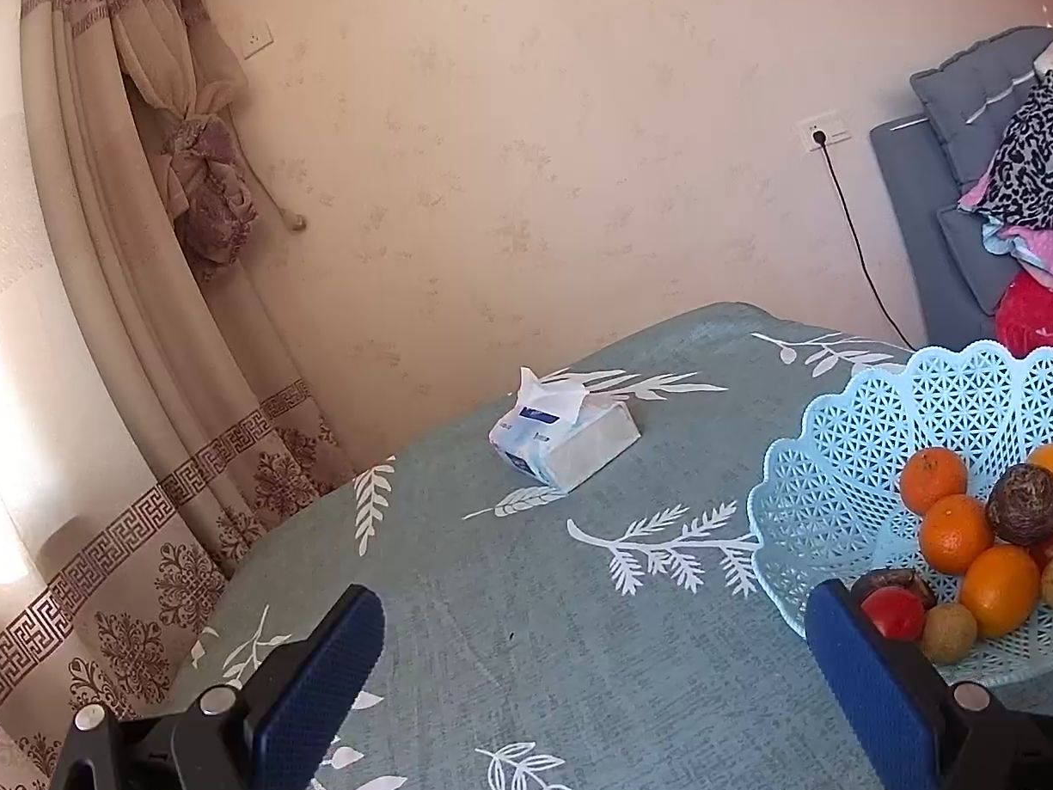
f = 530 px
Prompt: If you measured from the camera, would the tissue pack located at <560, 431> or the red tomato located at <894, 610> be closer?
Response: The closer one is the red tomato.

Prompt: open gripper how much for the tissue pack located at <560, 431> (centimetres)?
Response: Looks like 8.5 cm.

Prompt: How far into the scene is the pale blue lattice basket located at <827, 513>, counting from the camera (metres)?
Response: 0.267 m or so.

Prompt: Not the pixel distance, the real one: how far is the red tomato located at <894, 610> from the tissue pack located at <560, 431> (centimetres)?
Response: The distance is about 31.6 cm.

